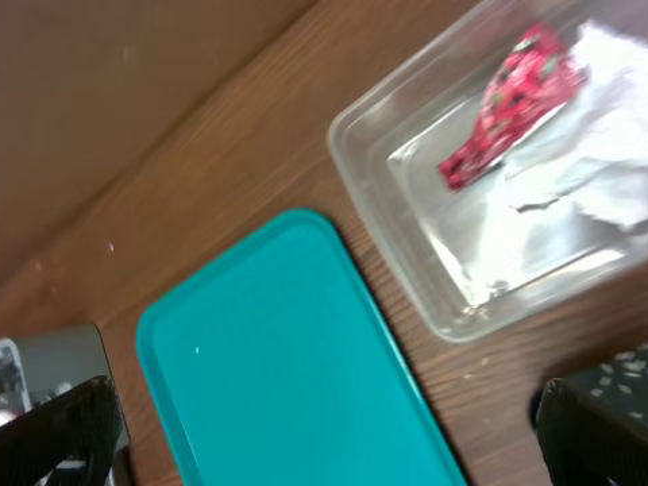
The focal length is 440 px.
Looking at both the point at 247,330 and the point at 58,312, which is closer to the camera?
the point at 247,330

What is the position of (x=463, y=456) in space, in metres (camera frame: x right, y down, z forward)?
(0.121, 0.185, 0.376)

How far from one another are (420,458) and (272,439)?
6.24 inches

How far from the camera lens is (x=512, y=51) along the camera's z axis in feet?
1.068

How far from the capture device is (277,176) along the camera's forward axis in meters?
0.473

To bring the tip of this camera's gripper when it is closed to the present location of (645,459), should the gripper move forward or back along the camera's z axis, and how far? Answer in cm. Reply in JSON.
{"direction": "back", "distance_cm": 3.2}

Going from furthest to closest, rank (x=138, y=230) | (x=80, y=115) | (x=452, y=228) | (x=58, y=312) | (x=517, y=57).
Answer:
(x=58, y=312)
(x=138, y=230)
(x=80, y=115)
(x=452, y=228)
(x=517, y=57)

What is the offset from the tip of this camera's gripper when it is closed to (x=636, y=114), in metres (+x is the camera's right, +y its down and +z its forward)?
(0.203, -0.118, 0.186)

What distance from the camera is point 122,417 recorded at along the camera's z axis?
56.2 cm

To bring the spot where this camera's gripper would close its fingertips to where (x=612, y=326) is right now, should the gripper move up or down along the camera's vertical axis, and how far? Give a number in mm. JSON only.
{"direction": "down", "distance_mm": 29}

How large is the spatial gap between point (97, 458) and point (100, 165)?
1.757ft

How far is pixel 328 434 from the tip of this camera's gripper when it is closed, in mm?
369

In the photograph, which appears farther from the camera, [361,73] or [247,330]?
[247,330]

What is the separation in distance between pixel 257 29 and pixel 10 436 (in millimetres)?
470

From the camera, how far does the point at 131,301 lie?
1.861ft

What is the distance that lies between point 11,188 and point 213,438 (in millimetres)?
375

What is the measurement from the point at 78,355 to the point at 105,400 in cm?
55.1

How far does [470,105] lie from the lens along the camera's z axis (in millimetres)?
377

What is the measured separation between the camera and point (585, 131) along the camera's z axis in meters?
0.297

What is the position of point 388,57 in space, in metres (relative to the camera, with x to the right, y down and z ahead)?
(0.062, -0.180, 0.421)

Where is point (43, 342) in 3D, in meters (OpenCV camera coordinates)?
(-0.340, 0.121, 0.530)

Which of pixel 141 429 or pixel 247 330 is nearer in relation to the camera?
pixel 247 330

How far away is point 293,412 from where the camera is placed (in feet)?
1.476

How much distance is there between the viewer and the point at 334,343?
0.432 metres

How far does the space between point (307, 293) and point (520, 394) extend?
21.3cm

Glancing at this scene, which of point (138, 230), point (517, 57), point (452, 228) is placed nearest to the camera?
point (517, 57)

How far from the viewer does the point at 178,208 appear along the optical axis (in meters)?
0.536
